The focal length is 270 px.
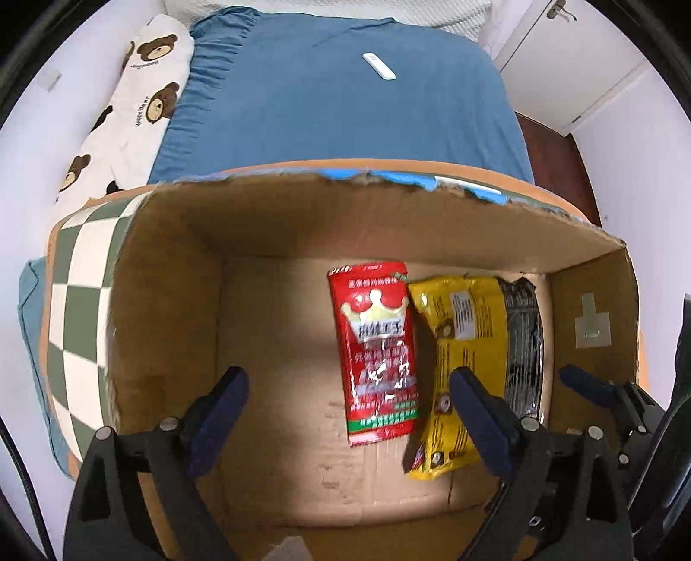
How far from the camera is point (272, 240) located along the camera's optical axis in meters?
0.168

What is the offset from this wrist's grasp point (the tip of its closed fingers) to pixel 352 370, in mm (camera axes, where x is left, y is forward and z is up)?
(-2, 55, -21)

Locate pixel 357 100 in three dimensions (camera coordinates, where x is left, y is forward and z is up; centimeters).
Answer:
(-2.2, 63.1, 56.0)

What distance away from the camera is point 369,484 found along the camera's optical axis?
0.180m

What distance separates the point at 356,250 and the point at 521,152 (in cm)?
83.8

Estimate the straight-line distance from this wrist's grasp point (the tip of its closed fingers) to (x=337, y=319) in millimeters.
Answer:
64

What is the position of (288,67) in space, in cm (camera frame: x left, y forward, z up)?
(20.0, 61.8, 73.6)

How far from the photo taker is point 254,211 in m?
0.128

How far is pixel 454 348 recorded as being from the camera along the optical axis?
0.550 feet

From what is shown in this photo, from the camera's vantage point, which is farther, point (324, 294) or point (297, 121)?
point (297, 121)

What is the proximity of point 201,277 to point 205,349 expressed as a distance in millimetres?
53

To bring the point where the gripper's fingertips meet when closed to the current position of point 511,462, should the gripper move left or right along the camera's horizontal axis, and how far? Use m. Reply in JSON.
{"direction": "right", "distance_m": 0.047}

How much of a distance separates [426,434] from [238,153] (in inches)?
27.98

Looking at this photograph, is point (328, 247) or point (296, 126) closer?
point (328, 247)

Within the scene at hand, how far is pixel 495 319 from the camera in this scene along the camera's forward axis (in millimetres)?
172

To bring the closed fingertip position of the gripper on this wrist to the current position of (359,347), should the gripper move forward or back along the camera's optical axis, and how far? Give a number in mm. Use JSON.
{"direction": "forward", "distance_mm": 57}

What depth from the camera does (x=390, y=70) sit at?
2.155 feet

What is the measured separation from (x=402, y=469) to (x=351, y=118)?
76.9 centimetres

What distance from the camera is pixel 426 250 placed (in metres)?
0.181

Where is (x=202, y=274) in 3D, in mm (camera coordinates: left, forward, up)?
(103, 166, 13)

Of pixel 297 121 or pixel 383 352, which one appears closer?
pixel 383 352

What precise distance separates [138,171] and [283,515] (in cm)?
83.7

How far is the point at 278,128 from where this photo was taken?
59.8cm

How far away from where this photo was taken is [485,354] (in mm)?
165

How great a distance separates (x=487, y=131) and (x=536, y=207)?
30.53 inches
